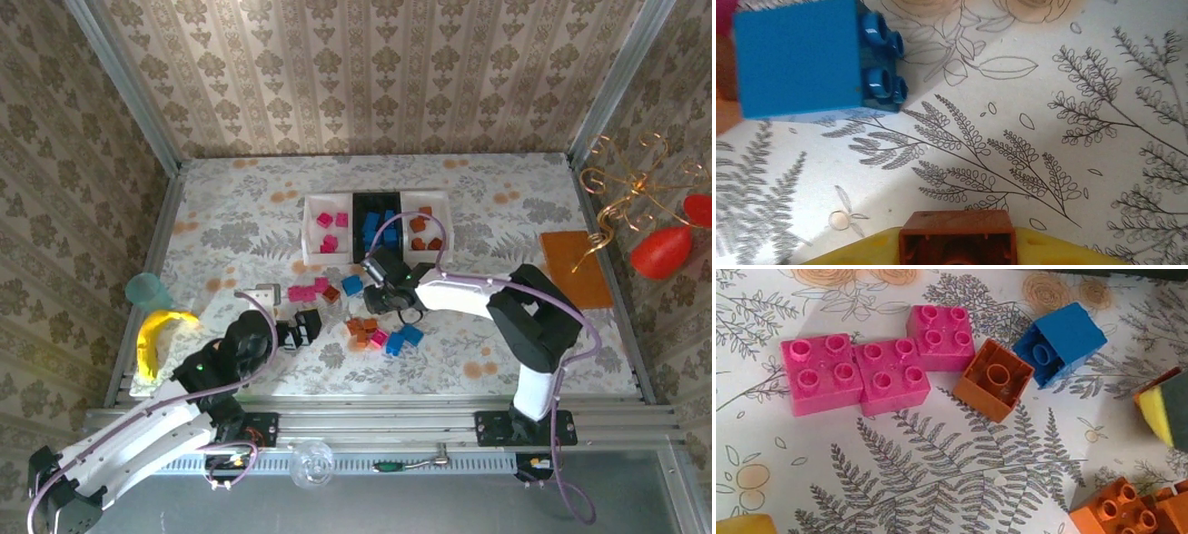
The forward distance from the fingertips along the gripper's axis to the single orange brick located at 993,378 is 15.2 cm.
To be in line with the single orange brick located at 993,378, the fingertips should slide 0.3 cm left.
